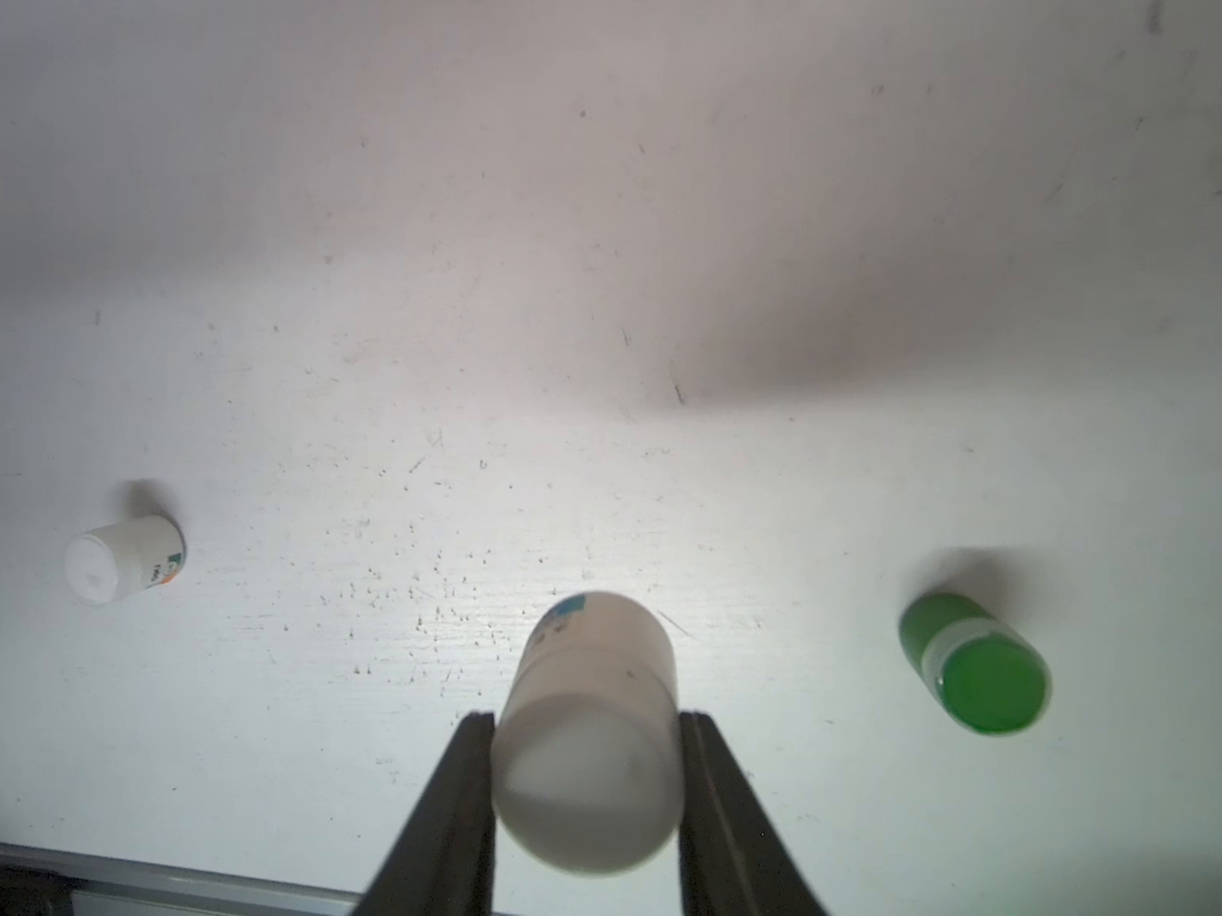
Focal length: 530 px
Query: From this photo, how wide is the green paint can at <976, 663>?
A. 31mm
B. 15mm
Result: A
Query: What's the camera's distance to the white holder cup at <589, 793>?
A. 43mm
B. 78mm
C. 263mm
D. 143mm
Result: B
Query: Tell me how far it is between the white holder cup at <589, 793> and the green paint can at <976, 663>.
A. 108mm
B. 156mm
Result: B
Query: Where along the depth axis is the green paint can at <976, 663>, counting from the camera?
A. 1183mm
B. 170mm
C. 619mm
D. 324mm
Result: B
